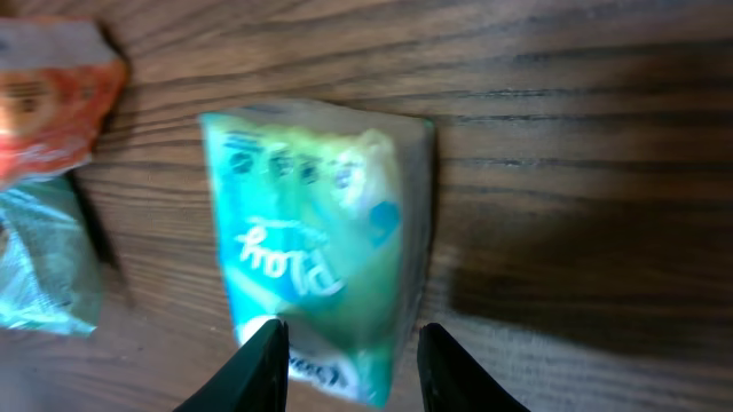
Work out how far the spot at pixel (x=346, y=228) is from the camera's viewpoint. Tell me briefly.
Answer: Measured from the camera, the spot at pixel (x=346, y=228) is 76 millimeters away.
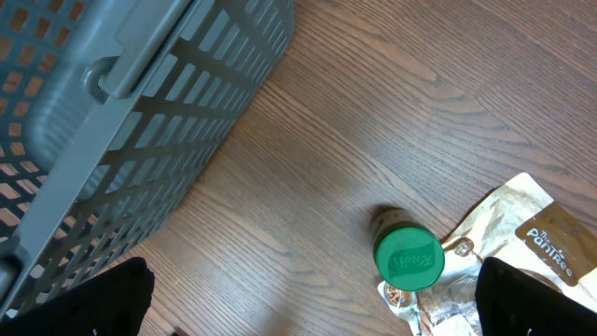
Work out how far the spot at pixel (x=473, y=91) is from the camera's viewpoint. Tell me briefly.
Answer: Measured from the camera, the spot at pixel (x=473, y=91) is 354 millimeters away.
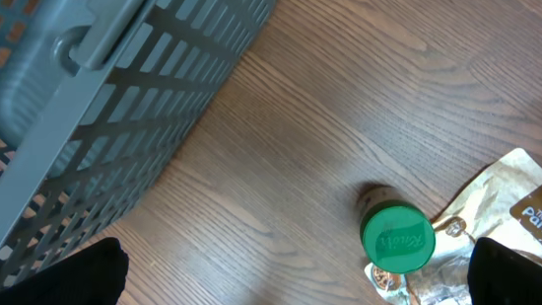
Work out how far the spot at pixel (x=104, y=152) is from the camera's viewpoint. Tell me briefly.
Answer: Measured from the camera, the spot at pixel (x=104, y=152) is 206 millimeters away.
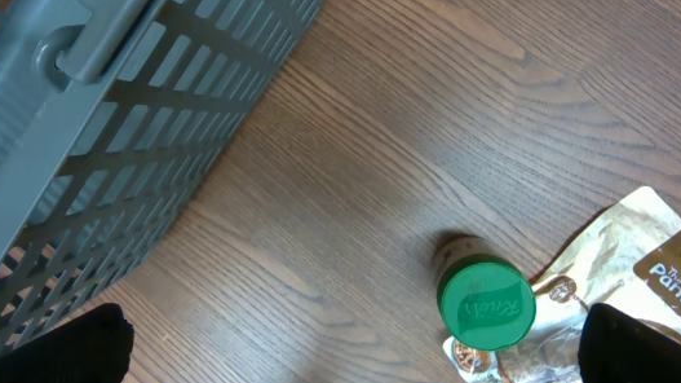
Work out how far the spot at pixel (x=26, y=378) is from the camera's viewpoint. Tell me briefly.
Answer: Measured from the camera, the spot at pixel (x=26, y=378) is 67 millimeters away.
